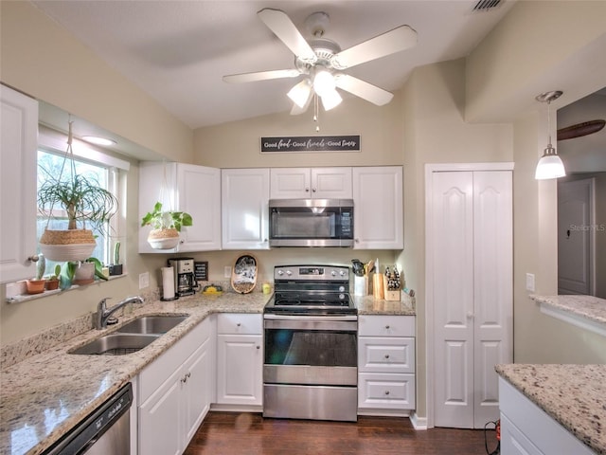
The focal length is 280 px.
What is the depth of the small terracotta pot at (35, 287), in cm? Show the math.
Edge pixels: (25, 286), (45, 286)
True size ≈ 10.2 cm
Apparent size = 45 - 25 = 20 px
Depth = focal length × true size / apparent size = 280 × 10.2 / 20 = 142.8 cm
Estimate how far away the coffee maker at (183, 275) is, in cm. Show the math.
Edge pixels: (181, 257), (181, 296)
True size ≈ 36.5 cm
Apparent size = 296 - 257 = 39 px
Depth = focal length × true size / apparent size = 280 × 36.5 / 39 = 262.1 cm
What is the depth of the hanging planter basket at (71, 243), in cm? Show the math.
Edge pixels: (40, 245), (96, 245)
True size ≈ 25.3 cm
Apparent size = 96 - 40 = 56 px
Depth = focal length × true size / apparent size = 280 × 25.3 / 56 = 126.5 cm
